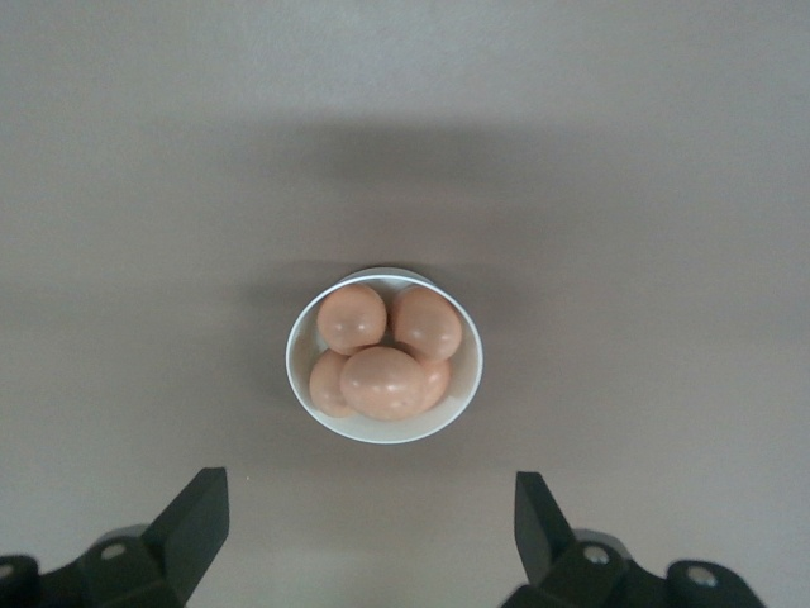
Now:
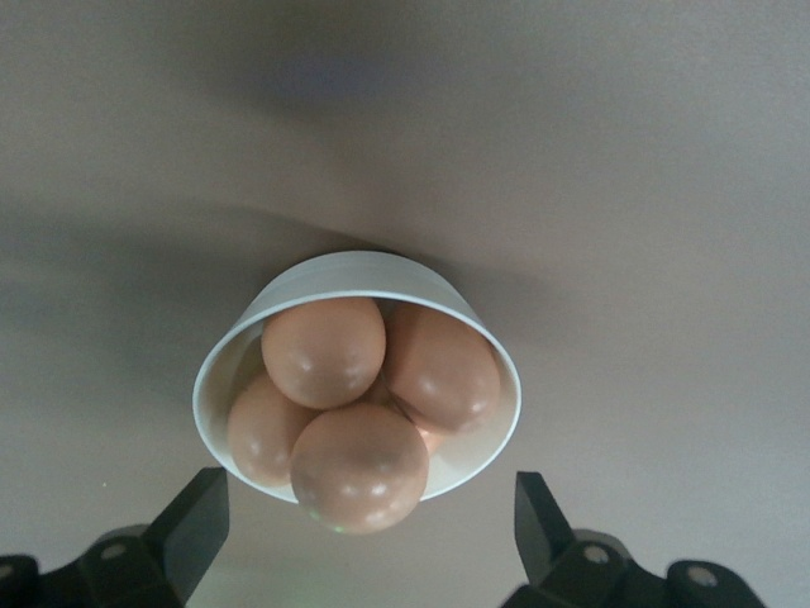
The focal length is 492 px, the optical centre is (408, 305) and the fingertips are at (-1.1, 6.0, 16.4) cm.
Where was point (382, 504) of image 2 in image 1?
[398, 397]
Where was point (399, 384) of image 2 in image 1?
[399, 334]
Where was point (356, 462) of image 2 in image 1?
[376, 373]
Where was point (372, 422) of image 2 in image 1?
[384, 354]
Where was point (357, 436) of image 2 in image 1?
[375, 360]
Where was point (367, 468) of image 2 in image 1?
[383, 376]
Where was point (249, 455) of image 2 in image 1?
[324, 400]
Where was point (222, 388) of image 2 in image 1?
[304, 366]
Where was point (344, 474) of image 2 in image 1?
[371, 381]
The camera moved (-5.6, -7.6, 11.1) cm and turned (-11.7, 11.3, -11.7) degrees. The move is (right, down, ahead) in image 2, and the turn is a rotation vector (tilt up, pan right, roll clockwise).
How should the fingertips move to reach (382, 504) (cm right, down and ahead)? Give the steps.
Match in image 1: (398, 397)
Lens distortion: small
Corrected for the turn = (398, 397) rotated by (11.7, -11.3, 11.7) degrees = (292, 283)
Parallax in y = 283 - 504 = -221 px
Pixels from centre = 283 - 305 = -22 px
Depth = (focal length * move down - pixels from centre * move ahead) / parallax = (492 * (-7.6) - (-22) * 11.1) / (-221) = (-3739.2 - (-244.2)) / (-221) = -3495 / (-221) = 15.8 cm
Right of the camera = (x - centre x) * depth / focal length = (382 - 408) * 15.8 / 492 = -0.8 cm
Down from the camera = (y - centre y) * depth / focal length = (504 - 305) * 15.8 / 492 = 6.4 cm
From the fingertips = (right, down, depth) - fingertips = (-0.8, 6.4, 15.8) - (-1.1, 6.0, 16.4) = (0.3, 0.4, -0.6) cm
Is that point where the fingertips would close? yes
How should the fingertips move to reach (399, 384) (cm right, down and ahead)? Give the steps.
Match in image 1: (399, 334)
Lens distortion: small
Corrected for the turn = (399, 334) rotated by (11.7, -11.3, 11.7) degrees = (305, 220)
Parallax in y = 220 - 384 = -164 px
Pixels from centre = 220 - 305 = -85 px
Depth = (focal length * move down - pixels from centre * move ahead) / parallax = (492 * (-7.6) - (-85) * 11.1) / (-164) = (-3739.2 - (-943.5)) / (-164) = -2795.7 / (-164) = 17.0 cm
Right of the camera = (x - centre x) * depth / focal length = (399 - 408) * 17.0 / 492 = -0.3 cm
Down from the camera = (y - centre y) * depth / focal length = (384 - 305) * 17.0 / 492 = 2.7 cm
From the fingertips = (right, down, depth) - fingertips = (-0.3, 2.7, 17.0) - (-1.1, 6.0, 16.4) = (0.8, -3.3, 0.6) cm
Is that point where the fingertips would close? no
